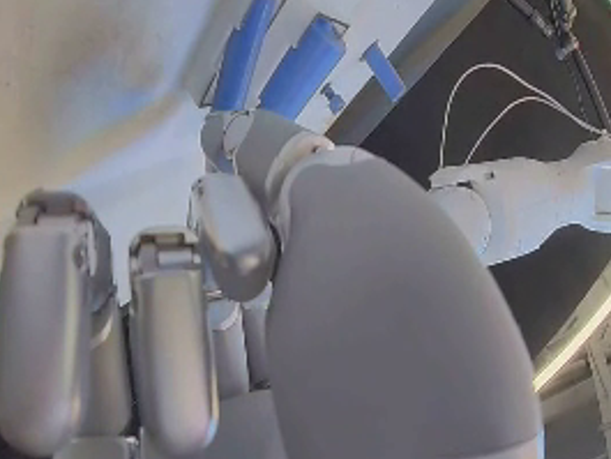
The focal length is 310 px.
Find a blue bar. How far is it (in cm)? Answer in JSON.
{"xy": [321, 47], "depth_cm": 14.1}
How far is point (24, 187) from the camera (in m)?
0.097
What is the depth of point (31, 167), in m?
0.095
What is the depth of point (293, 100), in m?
0.157
